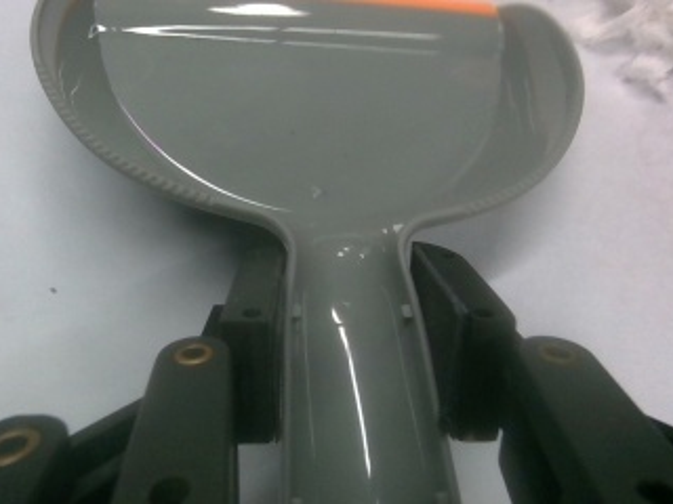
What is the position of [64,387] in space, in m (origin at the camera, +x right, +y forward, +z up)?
(-0.069, 0.109, -0.034)

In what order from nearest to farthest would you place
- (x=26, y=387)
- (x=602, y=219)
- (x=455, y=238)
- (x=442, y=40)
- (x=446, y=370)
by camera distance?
(x=446, y=370) → (x=26, y=387) → (x=455, y=238) → (x=602, y=219) → (x=442, y=40)

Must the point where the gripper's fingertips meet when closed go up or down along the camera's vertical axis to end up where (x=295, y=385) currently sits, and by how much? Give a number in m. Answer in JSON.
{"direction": "down", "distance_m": 0.018}

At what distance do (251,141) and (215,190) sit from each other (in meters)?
0.027

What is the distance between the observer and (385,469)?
73mm

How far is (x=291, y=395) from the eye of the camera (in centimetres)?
8.0

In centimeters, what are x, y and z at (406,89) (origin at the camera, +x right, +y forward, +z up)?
(2.7, 17.9, 6.3)

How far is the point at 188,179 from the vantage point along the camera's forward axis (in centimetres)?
13.4

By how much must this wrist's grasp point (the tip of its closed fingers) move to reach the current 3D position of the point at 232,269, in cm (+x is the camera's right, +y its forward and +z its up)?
(-3.2, 1.6, 0.1)

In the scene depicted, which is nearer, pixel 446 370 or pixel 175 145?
pixel 446 370

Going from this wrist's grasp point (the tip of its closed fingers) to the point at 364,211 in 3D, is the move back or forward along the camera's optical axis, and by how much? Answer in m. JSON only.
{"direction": "forward", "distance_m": 0.025}

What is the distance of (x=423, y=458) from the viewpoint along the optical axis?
0.245 feet

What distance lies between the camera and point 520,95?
18.5 cm

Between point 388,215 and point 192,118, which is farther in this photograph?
point 192,118

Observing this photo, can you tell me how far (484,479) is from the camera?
0.347ft

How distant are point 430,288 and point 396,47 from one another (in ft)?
0.444

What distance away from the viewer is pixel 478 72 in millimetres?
187

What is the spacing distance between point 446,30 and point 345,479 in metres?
0.179

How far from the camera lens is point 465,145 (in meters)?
0.169

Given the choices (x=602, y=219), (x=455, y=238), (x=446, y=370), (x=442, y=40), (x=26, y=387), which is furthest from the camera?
(x=442, y=40)

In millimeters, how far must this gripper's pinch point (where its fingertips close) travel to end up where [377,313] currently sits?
25

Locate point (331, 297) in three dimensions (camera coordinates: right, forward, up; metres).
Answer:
(-0.001, 0.092, -0.009)

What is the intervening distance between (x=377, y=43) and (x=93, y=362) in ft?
0.521

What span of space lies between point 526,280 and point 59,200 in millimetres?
147

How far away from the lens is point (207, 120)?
155 mm

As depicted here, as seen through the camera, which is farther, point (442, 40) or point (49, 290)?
point (442, 40)
